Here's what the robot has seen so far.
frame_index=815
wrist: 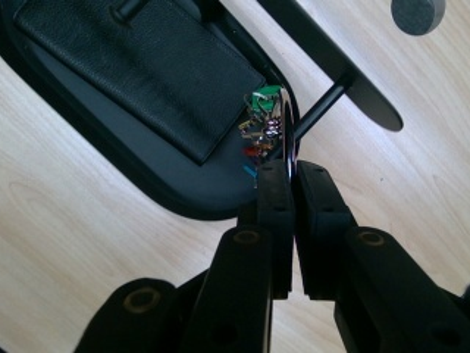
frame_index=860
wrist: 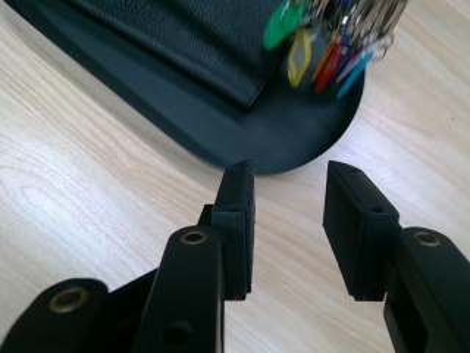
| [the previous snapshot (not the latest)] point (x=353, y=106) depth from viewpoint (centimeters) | 28.7 |
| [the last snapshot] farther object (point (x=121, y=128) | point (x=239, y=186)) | point (x=121, y=128) |
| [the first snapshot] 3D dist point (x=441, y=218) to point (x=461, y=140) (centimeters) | 7.9 |
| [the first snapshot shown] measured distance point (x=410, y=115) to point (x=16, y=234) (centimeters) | 38.9 |
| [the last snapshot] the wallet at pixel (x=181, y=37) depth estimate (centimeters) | 24.7 |
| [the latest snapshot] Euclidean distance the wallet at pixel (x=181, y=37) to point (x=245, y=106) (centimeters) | 7.4 |
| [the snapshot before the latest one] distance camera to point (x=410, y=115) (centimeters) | 28.6 |
